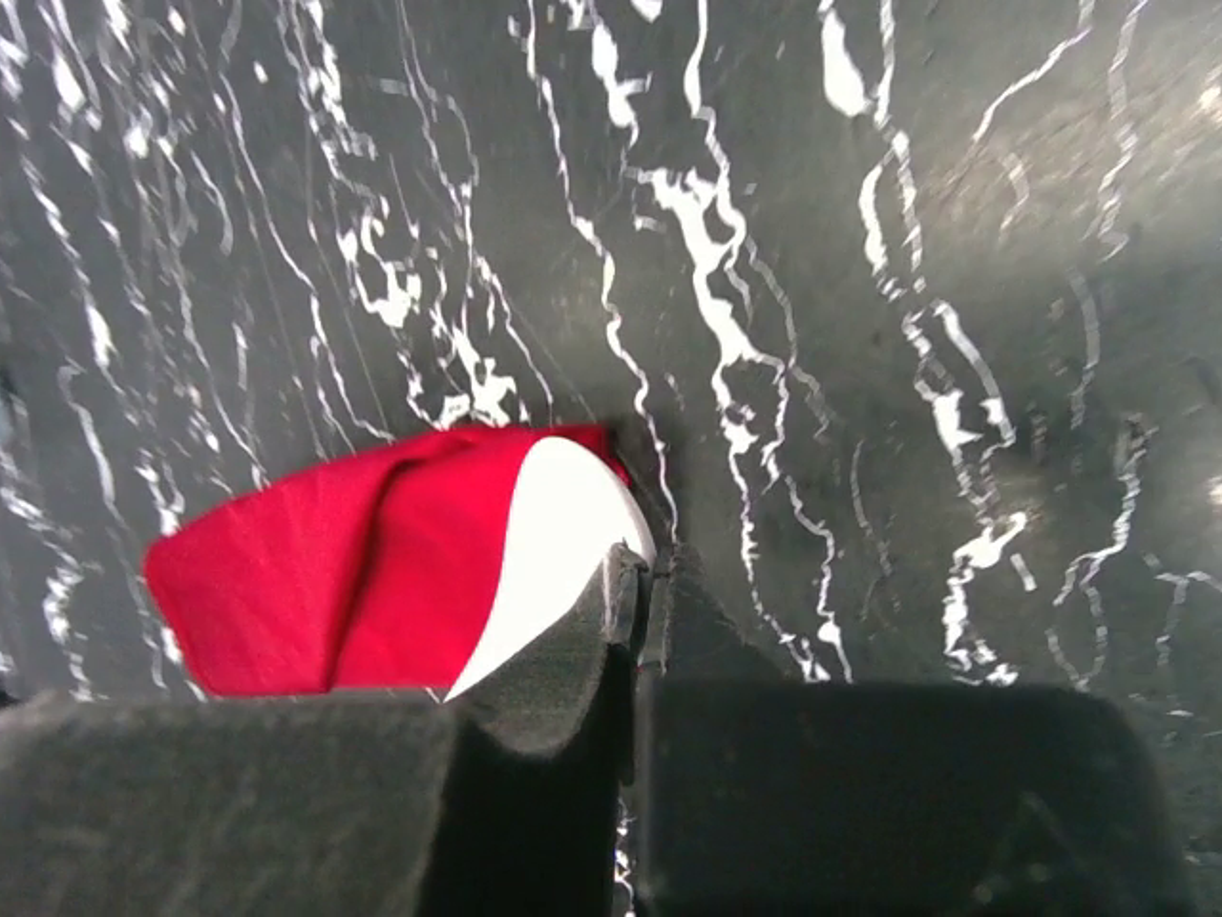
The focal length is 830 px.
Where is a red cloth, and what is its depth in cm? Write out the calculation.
Location: (325, 581)
Endpoints: (363, 452), (431, 687)
Span in the image = √((431 - 363)² + (687 - 452)²) = 245 px
True span ≈ 9.7 cm
Distance = focal length × true span / span in the image = 830 × 9.7 / 245 = 32.9 cm
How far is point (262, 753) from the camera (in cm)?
3.2
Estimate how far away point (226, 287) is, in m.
0.35
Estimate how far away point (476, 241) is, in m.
0.29
